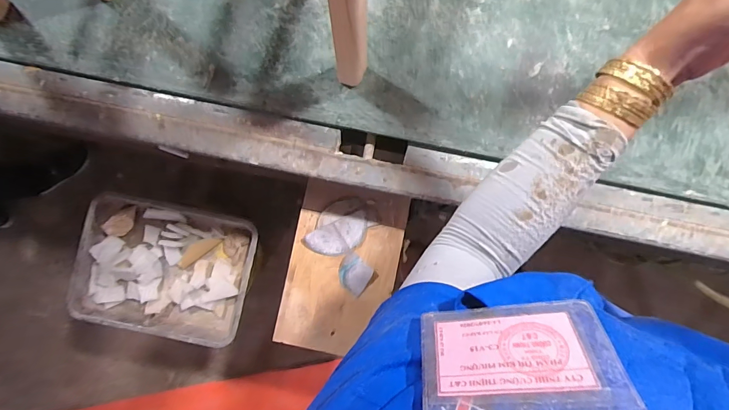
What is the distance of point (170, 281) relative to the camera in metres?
0.96

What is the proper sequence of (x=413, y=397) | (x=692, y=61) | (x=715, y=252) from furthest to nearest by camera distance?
(x=715, y=252), (x=692, y=61), (x=413, y=397)

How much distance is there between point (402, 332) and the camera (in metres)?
0.26

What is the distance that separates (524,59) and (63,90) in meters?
0.78

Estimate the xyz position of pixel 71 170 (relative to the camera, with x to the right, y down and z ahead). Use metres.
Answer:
(-1.087, -0.126, 1.424)

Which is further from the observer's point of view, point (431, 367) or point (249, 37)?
point (249, 37)

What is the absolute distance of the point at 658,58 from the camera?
0.936 ft

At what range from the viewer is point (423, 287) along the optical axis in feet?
0.99

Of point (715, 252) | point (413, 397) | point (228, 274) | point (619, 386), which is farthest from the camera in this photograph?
point (228, 274)

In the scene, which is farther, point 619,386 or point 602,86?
point 602,86

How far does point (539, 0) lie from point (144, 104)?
26.84 inches

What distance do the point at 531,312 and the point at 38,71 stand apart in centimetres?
82.5

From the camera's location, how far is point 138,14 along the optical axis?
0.65 meters

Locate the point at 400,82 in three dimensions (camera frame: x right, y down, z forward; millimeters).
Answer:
(58, -199, 625)

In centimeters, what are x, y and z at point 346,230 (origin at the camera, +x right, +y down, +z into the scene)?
(-3.3, 4.8, 72.9)

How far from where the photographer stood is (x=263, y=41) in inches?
24.95

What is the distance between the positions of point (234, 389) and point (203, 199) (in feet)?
2.28

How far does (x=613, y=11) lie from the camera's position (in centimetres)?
63.8

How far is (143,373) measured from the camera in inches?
57.44

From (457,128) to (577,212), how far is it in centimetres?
23.6

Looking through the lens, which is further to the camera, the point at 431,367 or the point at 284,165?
the point at 284,165

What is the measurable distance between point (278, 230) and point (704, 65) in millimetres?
1191

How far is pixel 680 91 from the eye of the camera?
0.62m
